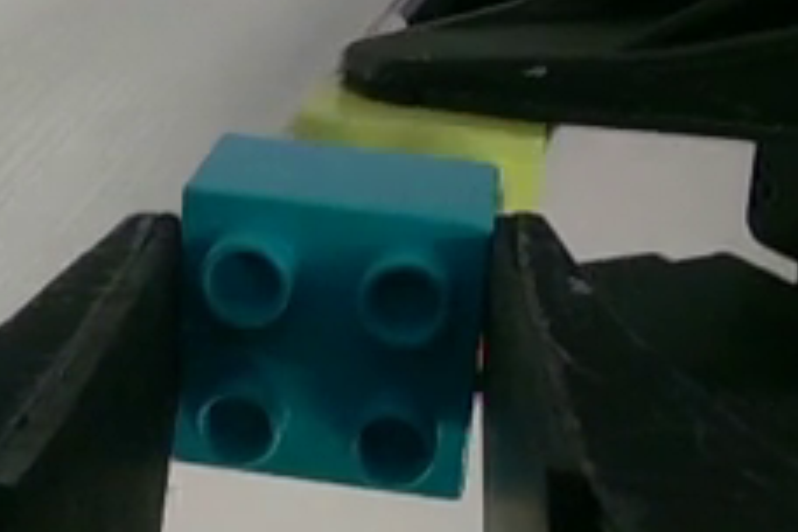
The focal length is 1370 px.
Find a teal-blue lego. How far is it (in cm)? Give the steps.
Location: (337, 313)
Opposite edges: (306, 479), (348, 150)
Span in the image = √((348 − 306)² + (479 − 150)²) = 332 px
Real span ≈ 3.4 cm
Depth = focal length × real span / span in the image = 1370 × 3.4 / 332 = 14.0 cm
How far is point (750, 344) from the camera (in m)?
0.19
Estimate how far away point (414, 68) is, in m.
0.18
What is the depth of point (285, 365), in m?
0.14
